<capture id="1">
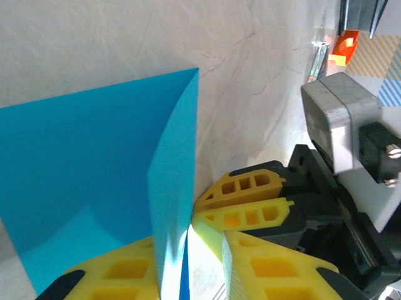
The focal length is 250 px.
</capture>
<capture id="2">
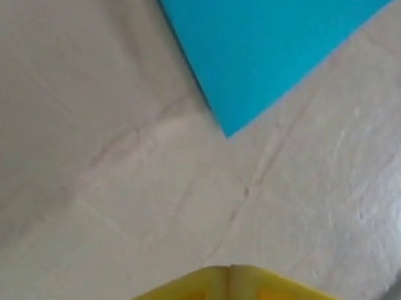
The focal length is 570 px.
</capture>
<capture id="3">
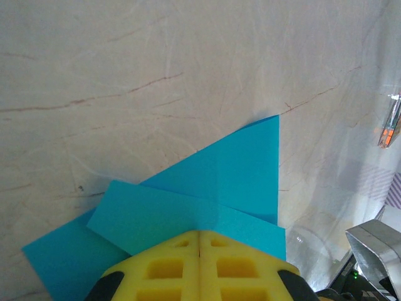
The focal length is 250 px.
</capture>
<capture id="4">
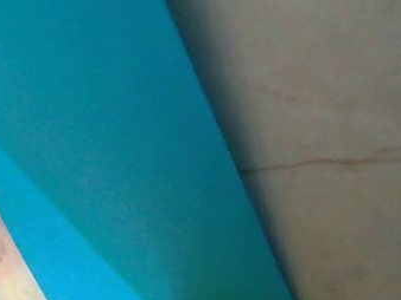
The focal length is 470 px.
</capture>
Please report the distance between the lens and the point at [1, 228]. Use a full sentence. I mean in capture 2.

The estimated depth of the point at [1, 228] from the camera is 11.6cm.

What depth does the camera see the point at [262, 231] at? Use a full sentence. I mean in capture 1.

The distance from the camera to the point at [262, 231] is 13.5cm.

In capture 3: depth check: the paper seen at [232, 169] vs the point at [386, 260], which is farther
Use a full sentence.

Between the paper seen at [232, 169] and the point at [386, 260], the object deeper in the scene is the point at [386, 260].

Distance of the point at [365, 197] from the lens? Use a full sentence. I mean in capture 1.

The camera sees the point at [365, 197] at a depth of 13.8cm.

